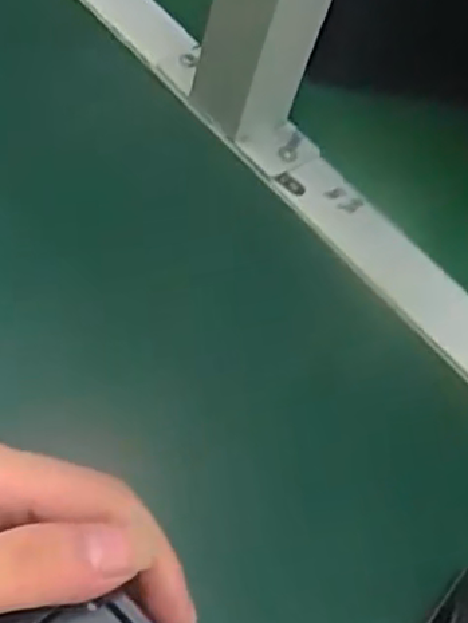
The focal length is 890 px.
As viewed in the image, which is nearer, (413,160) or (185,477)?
(185,477)

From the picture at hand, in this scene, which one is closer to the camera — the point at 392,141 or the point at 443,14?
the point at 443,14

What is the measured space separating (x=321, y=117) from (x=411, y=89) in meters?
0.055

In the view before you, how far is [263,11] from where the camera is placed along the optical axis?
0.449 m

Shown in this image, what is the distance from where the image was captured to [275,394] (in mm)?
479

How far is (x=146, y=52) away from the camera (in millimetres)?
519

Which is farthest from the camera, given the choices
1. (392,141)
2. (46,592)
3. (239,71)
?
(392,141)

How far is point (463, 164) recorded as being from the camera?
2.004 ft

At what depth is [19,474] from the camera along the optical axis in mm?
247

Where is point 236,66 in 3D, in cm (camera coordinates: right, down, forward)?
(0.1, -12.6, 47.4)

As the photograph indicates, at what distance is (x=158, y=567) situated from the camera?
24.6 cm

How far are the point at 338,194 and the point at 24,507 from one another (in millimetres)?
291

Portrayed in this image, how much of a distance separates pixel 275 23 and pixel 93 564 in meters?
0.308

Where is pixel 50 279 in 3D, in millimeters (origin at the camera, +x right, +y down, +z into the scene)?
(-122, -21, 587)

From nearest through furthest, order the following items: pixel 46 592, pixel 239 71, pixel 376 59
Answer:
pixel 46 592, pixel 239 71, pixel 376 59

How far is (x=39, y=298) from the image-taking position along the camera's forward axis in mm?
588

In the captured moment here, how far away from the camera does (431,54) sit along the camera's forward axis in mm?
537

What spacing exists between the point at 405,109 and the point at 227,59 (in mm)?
145

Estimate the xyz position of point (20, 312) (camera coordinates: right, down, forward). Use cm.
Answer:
(-14.3, 0.1, 58.7)

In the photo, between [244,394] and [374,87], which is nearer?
[244,394]

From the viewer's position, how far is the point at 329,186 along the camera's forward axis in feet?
1.590

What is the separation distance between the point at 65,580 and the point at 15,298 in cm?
38.3
